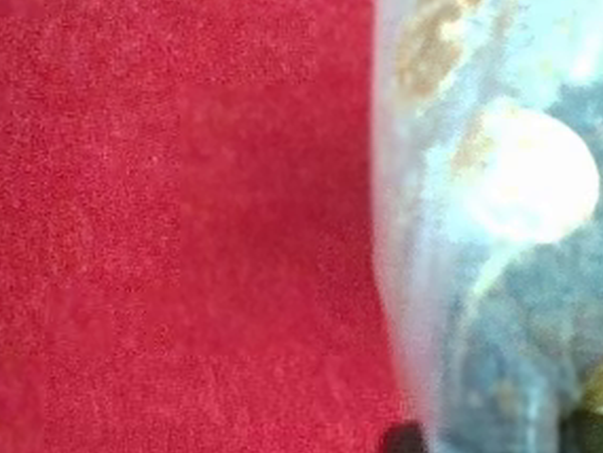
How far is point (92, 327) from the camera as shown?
0.658 ft

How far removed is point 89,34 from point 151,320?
4.4 cm

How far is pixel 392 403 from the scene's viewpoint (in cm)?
19.2

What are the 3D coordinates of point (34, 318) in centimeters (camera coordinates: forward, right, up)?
(20.3, -4.0, -1.4)

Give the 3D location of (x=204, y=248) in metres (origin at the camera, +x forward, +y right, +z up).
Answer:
(0.197, -0.015, -0.003)

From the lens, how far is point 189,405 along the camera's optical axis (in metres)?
0.20

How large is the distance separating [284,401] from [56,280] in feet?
0.13

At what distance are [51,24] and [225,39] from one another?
0.03m

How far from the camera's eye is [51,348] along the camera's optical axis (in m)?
0.20

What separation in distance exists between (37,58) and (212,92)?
2.8 centimetres

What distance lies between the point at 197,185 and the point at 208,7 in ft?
0.09

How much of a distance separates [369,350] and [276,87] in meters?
0.04

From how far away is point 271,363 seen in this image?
0.639 ft

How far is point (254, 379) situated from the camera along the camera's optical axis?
0.20 metres

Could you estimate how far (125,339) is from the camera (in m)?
0.20

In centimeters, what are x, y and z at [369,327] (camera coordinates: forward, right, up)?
(19.2, 1.0, -1.5)

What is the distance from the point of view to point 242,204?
0.641 ft

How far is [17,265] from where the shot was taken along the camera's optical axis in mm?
203
